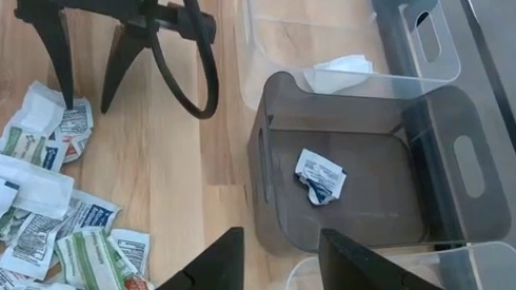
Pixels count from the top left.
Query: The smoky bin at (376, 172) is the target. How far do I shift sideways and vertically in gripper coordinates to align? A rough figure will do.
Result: The gripper should go 12 cm to the right and 6 cm down.
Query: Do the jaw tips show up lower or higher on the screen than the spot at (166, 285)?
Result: The jaw tips are higher in the shot.
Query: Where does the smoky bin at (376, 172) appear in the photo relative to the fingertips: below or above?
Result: In the photo, the smoky bin at (376, 172) is above the fingertips.
